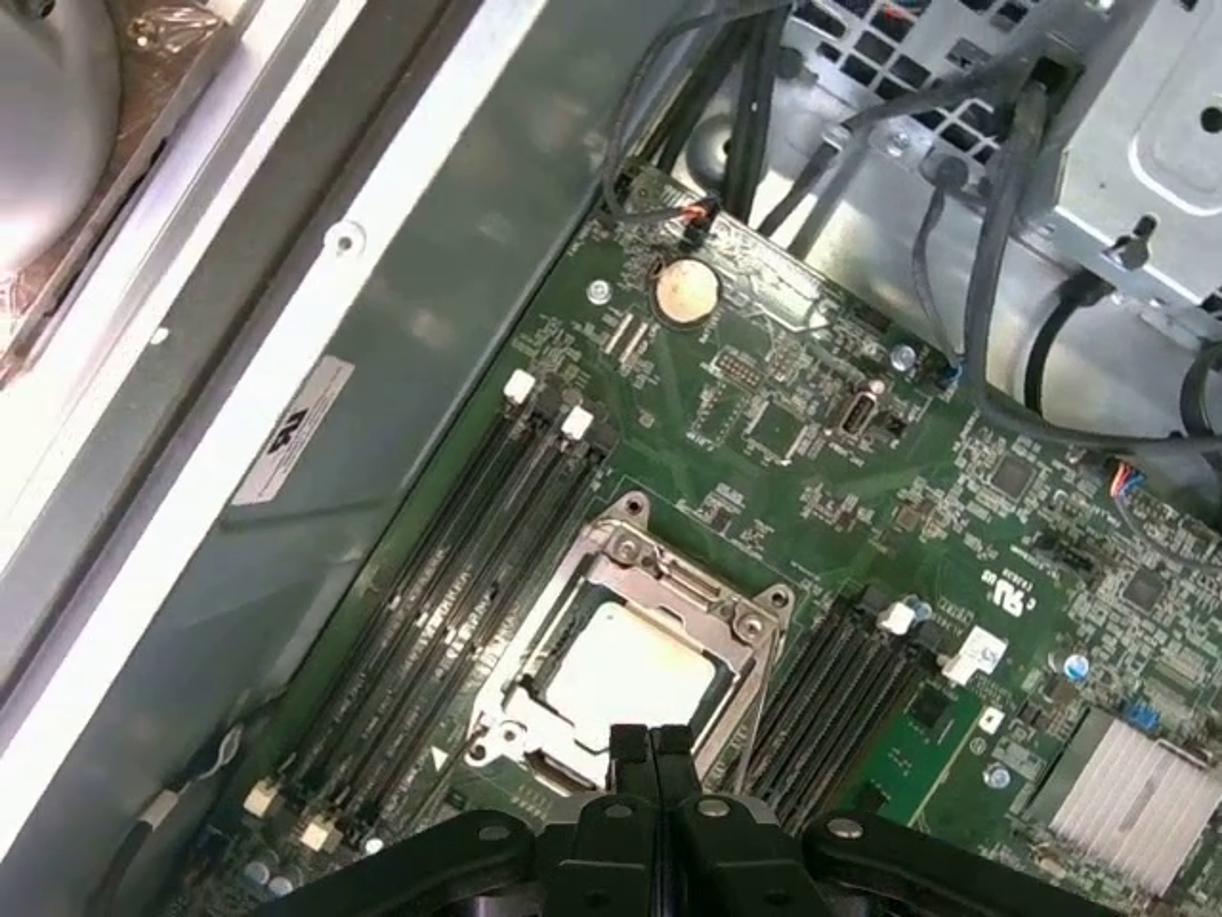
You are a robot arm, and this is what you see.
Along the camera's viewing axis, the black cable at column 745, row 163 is 252 millimeters out.
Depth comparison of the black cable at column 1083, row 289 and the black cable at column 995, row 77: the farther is the black cable at column 1083, row 289.
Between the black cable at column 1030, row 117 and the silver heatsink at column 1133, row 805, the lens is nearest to the black cable.
